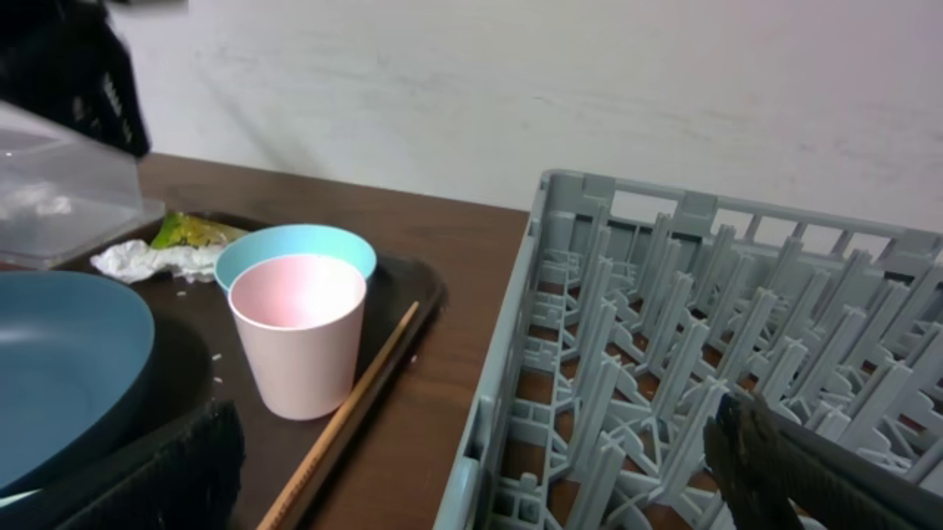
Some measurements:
- the brown serving tray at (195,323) lateral displacement from the gripper axis (centimeters): 20.9 left
- the large dark blue plate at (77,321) lateral side relative to the gripper: left
- the cup at (296,293) left/right of gripper: left
- the white tissue lateral side relative to the gripper: left
- camera-to-brown serving tray distance (centimeters): 36.3
- the cup at (296,293) along-axis offset from the jaw tips (centimeters): 19.5
